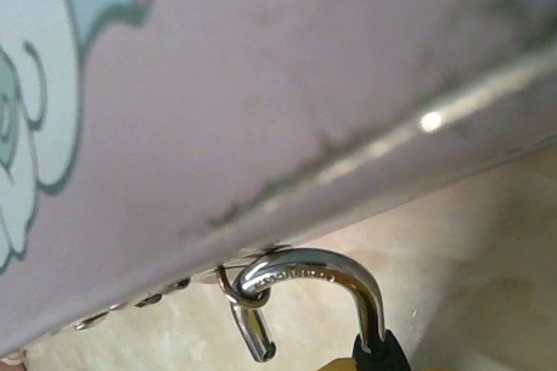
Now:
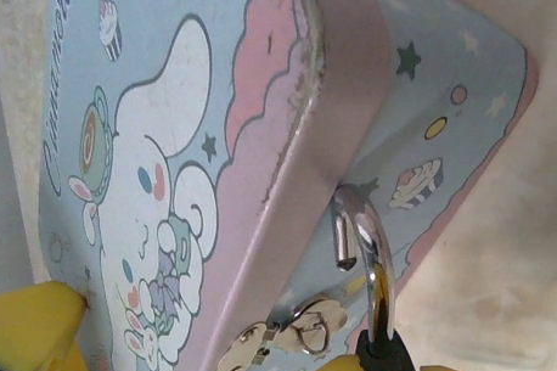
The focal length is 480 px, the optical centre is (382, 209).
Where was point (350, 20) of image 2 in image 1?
moved
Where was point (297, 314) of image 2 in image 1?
moved
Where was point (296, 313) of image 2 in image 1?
moved
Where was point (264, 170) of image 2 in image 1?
moved
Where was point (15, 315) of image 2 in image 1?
out of view
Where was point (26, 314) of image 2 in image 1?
out of view
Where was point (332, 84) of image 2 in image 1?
moved
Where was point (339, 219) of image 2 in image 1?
moved
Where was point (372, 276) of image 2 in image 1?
moved
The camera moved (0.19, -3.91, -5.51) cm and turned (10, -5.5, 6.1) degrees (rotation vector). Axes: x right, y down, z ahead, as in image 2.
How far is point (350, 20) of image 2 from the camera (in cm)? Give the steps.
Same point in image 1: it moved, so can't triangulate
Depth ≈ 7.5 cm
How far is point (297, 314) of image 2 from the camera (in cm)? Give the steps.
Same point in image 1: it moved, so can't triangulate
Depth ≈ 12.6 cm
